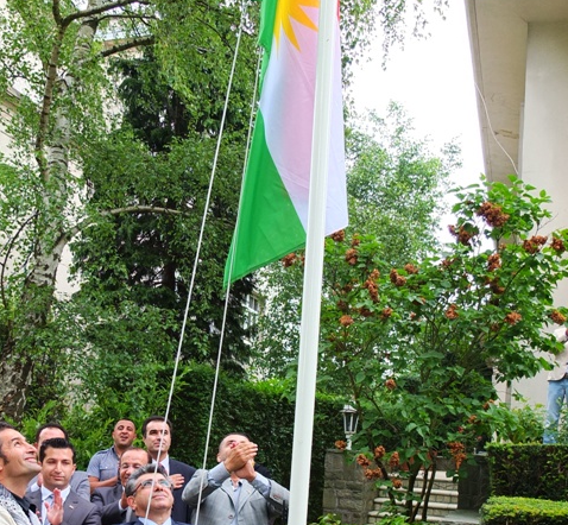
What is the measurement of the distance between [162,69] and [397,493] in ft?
20.0

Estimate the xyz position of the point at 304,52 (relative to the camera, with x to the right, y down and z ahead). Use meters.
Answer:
(0.09, -0.94, 4.15)

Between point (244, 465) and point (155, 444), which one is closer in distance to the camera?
point (244, 465)

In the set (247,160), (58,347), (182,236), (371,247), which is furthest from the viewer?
(182,236)

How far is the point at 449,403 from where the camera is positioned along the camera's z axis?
8.46 metres

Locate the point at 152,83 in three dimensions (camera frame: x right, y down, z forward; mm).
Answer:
(-2232, -3039, 15704)

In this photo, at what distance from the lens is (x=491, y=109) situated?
19988mm

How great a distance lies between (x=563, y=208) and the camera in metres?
14.5

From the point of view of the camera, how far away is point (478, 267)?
8.66 metres

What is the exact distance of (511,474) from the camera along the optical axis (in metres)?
7.21

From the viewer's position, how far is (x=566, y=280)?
46.6 feet

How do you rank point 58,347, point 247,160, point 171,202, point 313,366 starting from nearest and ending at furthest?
point 313,366 < point 247,160 < point 58,347 < point 171,202

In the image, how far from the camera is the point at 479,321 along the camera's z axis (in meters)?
8.71

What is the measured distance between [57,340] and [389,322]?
4202 millimetres

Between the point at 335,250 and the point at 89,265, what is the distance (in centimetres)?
443

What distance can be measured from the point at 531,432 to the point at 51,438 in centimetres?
529

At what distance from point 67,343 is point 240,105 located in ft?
14.6

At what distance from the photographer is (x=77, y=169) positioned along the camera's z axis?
1349 cm

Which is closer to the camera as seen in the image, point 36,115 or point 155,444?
point 155,444

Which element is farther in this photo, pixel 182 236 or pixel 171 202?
pixel 171 202

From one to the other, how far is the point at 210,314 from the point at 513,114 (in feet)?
26.5

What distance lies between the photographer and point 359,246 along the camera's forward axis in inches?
349

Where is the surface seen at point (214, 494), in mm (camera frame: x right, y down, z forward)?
(-488, 1629, 6477)
